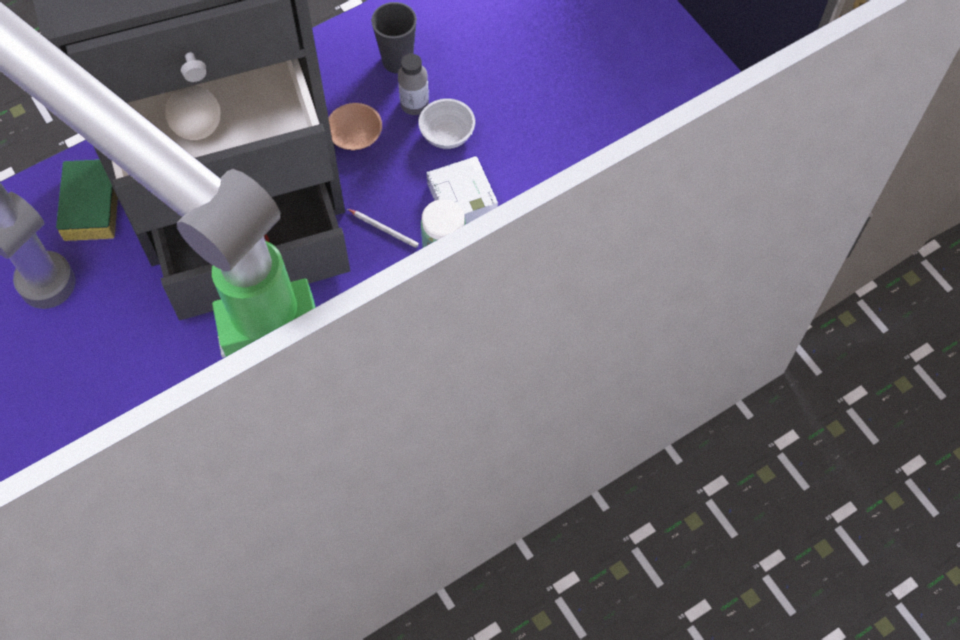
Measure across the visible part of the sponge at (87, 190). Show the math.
Real size ≈ 12.0 cm
Edge pixels: (87, 160), (87, 239)
Size in the image = 239 - 160 = 79 px
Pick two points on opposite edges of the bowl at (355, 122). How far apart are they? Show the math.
Real size ≈ 7.3 cm
Edge pixels: (355, 103), (355, 149)
Size in the image = 149 - 103 = 46 px
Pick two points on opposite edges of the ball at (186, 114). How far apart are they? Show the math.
Real size ≈ 6.6 cm
Edge pixels: (166, 119), (219, 106)
Size in the image = √((219 - 166)² + (119 - 106)²) = 55 px
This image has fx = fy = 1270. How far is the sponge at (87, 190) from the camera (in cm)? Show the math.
Distance from the camera = focal length × real size / size in the image = 1270 × 12.0 / 79 = 192.9 cm
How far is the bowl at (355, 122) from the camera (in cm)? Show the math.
Distance from the camera = focal length × real size / size in the image = 1270 × 7.3 / 46 = 201.5 cm
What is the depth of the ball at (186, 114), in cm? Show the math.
Distance from the camera = focal length × real size / size in the image = 1270 × 6.6 / 55 = 152.4 cm
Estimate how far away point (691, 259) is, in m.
1.597
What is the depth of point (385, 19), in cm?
191.9
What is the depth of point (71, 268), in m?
1.797
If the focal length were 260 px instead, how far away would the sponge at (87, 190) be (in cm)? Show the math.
Distance from the camera = focal length × real size / size in the image = 260 × 12.0 / 79 = 39.5 cm
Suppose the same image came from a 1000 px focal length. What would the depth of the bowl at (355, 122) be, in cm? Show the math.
Distance from the camera = focal length × real size / size in the image = 1000 × 7.3 / 46 = 158.7 cm
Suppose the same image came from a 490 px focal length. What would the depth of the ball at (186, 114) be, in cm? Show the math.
Distance from the camera = focal length × real size / size in the image = 490 × 6.6 / 55 = 58.8 cm
